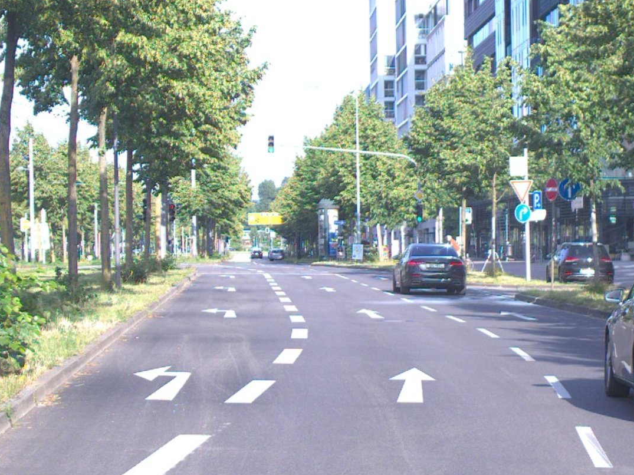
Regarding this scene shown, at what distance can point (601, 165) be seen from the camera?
1937 inches

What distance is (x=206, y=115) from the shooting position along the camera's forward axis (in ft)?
162

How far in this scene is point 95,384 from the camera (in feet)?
68.7

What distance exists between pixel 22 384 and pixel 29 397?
108 centimetres

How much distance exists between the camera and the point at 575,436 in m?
16.1

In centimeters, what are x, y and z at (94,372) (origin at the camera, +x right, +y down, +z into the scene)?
(-248, 149, 2250)

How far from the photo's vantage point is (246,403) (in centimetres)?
1880

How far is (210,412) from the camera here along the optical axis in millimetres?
17977

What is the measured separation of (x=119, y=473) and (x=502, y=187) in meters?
65.9

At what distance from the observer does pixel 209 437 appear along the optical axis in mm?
15564

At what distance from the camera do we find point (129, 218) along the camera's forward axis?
49412mm

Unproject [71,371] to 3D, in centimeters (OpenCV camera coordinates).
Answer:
(-256, 139, 2101)

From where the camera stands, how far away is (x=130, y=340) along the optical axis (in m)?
29.1

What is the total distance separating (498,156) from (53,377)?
5000 cm

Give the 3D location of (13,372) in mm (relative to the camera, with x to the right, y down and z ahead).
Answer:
(-3033, 1339, 20125)
